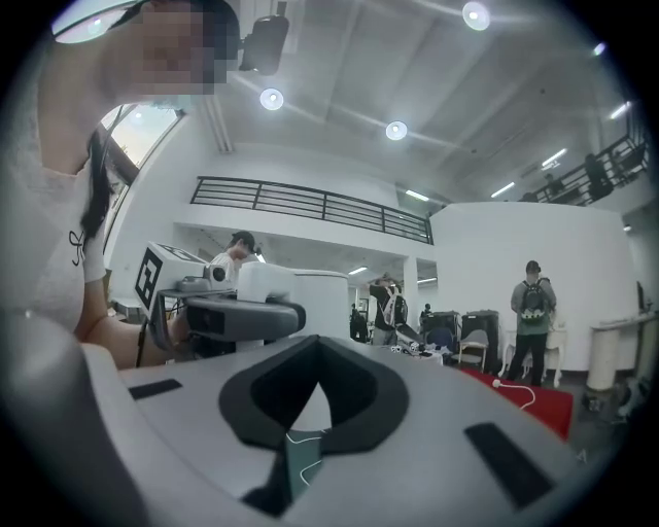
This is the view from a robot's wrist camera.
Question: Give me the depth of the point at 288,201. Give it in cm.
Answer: The point at 288,201 sits about 304 centimeters away.

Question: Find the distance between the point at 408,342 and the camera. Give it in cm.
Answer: Around 169 centimeters.

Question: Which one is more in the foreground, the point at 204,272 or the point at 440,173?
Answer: It's the point at 204,272.

